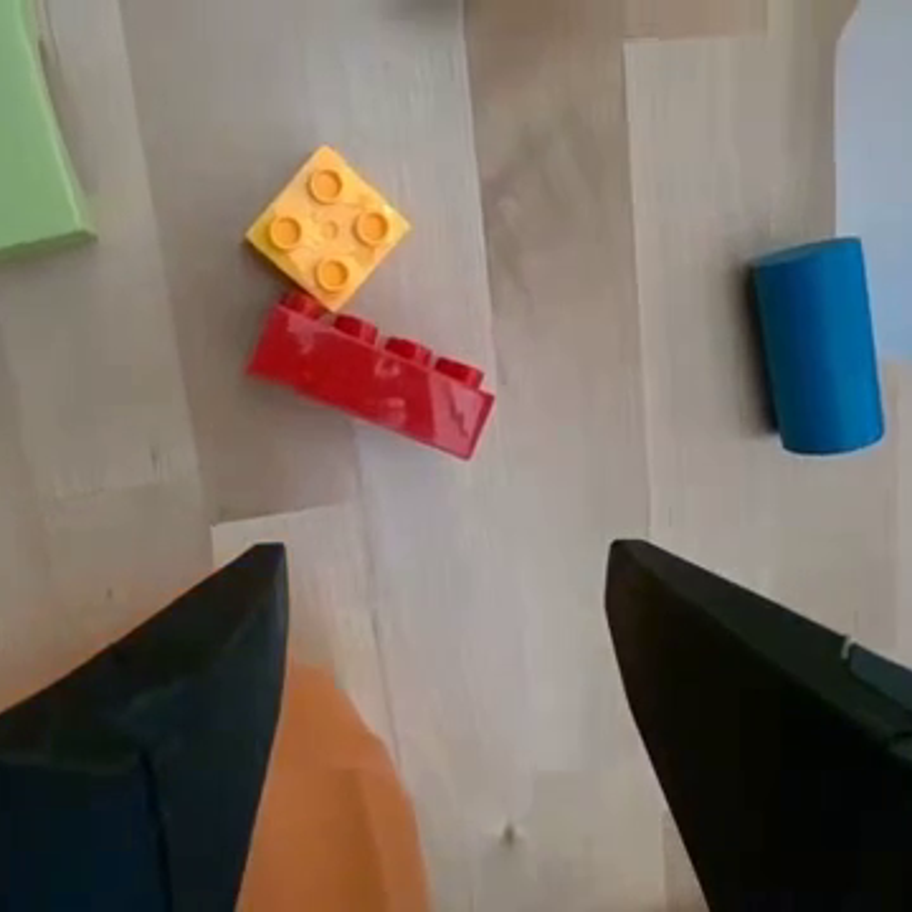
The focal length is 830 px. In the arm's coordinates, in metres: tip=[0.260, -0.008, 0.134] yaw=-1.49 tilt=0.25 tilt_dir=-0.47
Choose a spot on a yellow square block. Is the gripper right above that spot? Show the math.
Yellow square block: at (328, 231)
Spot straight below the gripper: (346, 450)
Error right in the picture ≈ -0.007 m
Error up in the picture ≈ 0.061 m
Picture right, in the arm's axes = (cos(yaw), sin(yaw)) = (cos(-1.49), sin(-1.49)) = (0.081, -0.997)
Picture up, in the arm's axes = (-sin(yaw), cos(yaw)) = (0.997, 0.081)
Move = error right × picture right + error up × picture up = -0.007 × (0.081, -0.997) + 0.061 × (0.997, 0.081) = (0.060, 0.012) m
New position = tip + move = (0.260, -0.008) + (0.060, 0.012) = (0.320, 0.004) m
Distance to move = √(0.060² + 0.012²) = 0.061 m
Lined up (within 0.02 m)? 0.061 ≥ 0.02, so no
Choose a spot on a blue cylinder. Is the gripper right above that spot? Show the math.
Blue cylinder: at (819, 343)
Spot straight below the gripper: (346, 450)
Error right in the picture ≈ 0.139 m
Error up in the picture ≈ 0.033 m
Picture right, in the arm's axes = (cos(yaw), sin(yaw)) = (cos(-1.49), sin(-1.49)) = (0.081, -0.997)
Picture up, in the arm's axes = (-sin(yaw), cos(yaw)) = (0.997, 0.081)
Move = error right × picture right + error up × picture up = 0.139 × (0.081, -0.997) + 0.033 × (0.997, 0.081) = (0.044, -0.136) m
New position = tip + move = (0.260, -0.008) + (0.044, -0.136) = (0.304, -0.144) m
Distance to move = √(0.044² + (-0.136)²) = 0.143 m
Lined up (within 0.02 m)? 0.143 ≥ 0.02, so no
